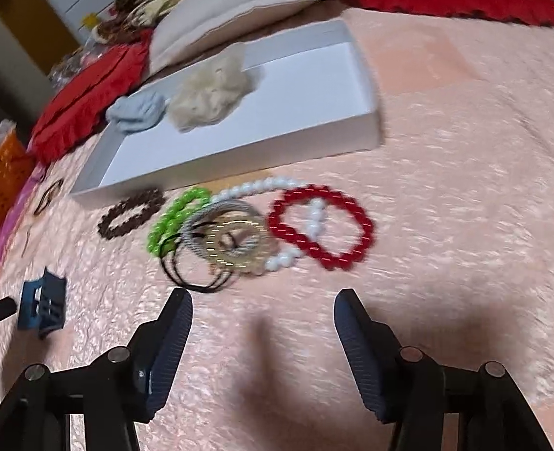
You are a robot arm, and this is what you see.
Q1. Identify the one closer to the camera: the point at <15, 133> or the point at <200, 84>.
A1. The point at <200, 84>

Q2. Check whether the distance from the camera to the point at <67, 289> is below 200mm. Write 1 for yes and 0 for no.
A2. 0

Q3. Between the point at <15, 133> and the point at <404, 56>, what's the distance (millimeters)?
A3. ~811mm

